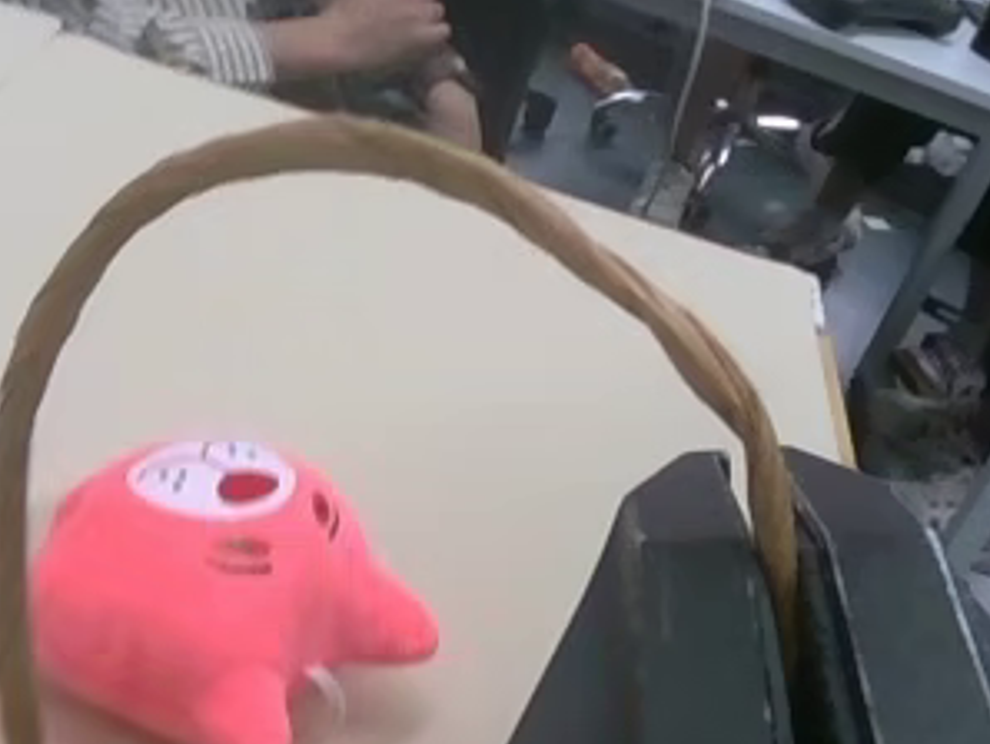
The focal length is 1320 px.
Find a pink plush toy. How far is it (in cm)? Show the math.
Location: (210, 572)
Endpoints: (88, 699), (343, 502)
Size in the image = sqrt((343 - 88)^2 + (699 - 502)^2) = 322 px
Actual size: about 8.7 cm
Depth = focal length * actual size / size in the image = 1320 * 8.7 / 322 = 35.7 cm
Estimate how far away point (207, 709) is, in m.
0.33
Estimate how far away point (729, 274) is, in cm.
73.0
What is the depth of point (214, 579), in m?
0.34
